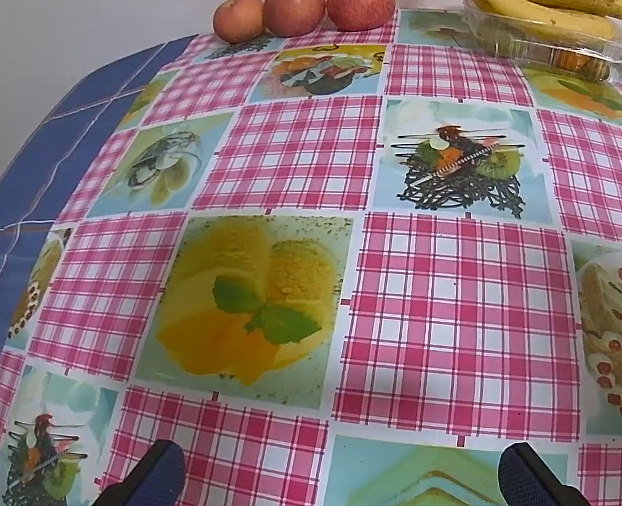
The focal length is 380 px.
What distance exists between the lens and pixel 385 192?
232mm

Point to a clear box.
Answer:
(566, 47)

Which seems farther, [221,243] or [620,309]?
[221,243]

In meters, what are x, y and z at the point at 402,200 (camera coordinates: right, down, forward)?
(0.055, -0.033, 0.226)

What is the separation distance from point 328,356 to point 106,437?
139 mm

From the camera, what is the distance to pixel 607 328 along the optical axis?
0.507ft

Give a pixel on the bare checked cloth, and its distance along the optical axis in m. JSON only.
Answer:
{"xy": [270, 157], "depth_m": 0.274}

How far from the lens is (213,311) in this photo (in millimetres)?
209

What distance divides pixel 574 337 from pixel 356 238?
0.436ft

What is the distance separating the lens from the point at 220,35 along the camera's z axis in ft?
1.400

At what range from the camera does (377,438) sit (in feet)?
0.496

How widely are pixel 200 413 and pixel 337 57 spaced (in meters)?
0.337

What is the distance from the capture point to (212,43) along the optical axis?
0.464 m

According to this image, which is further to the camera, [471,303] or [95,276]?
[95,276]

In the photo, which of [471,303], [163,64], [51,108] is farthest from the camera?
[51,108]

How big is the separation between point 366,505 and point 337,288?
11.0 centimetres

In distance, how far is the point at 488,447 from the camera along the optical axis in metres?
0.138

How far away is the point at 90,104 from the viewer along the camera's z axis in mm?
465

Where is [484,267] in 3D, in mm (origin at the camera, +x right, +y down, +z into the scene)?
(93, 5, 190)
